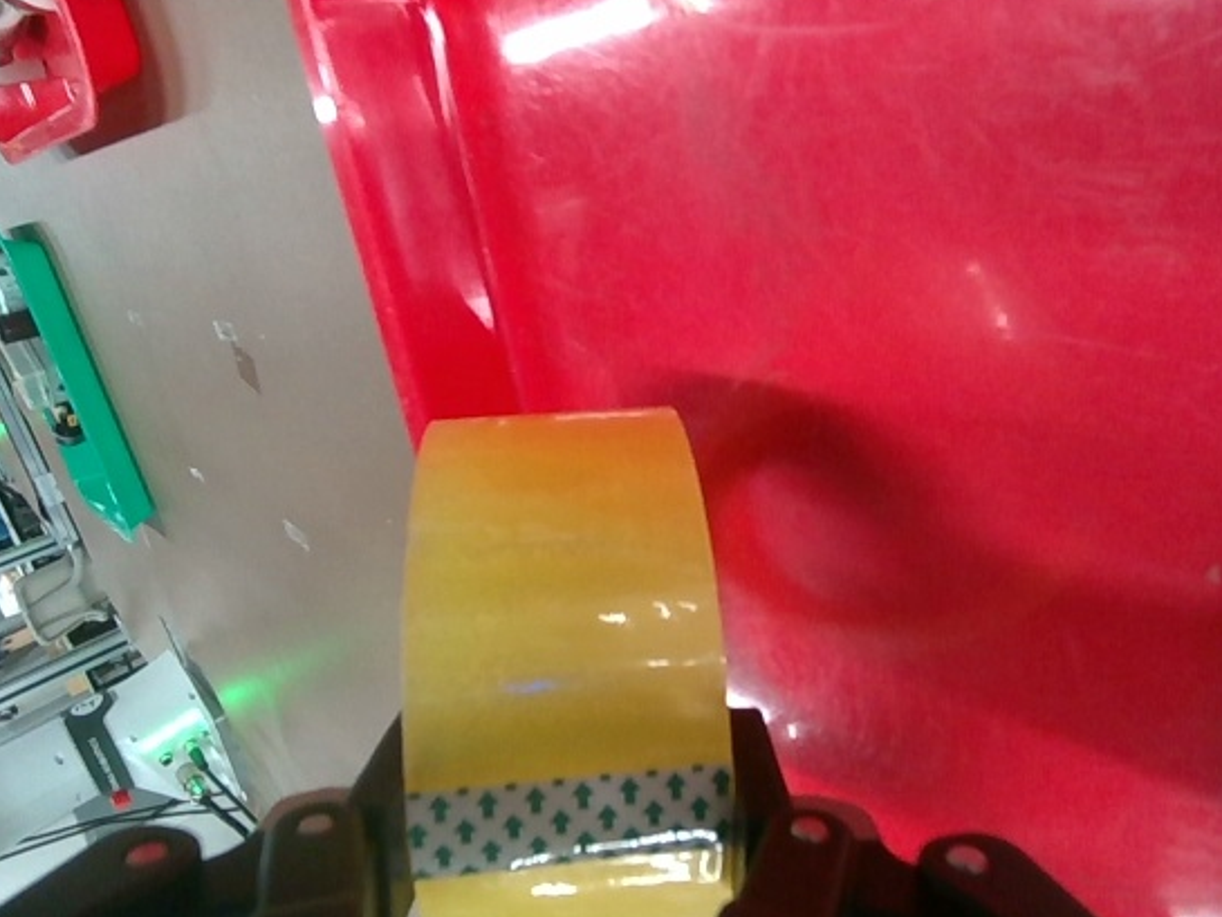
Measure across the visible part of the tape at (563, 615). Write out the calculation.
Physical span ≈ 4.5 cm
Edge pixels: (405, 705), (725, 684)
Apparent span = √((725 − 405)² + (705 − 684)²) = 321 px
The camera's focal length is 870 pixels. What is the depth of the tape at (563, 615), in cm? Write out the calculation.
Depth = focal length × physical span / apparent span = 870 × 4.5 / 321 = 12.2 cm
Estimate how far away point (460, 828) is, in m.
0.12
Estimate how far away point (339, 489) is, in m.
0.44
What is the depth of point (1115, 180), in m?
0.13
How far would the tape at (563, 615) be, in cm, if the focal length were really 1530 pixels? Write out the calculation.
Depth = focal length × physical span / apparent span = 1530 × 4.5 / 321 = 21.4 cm
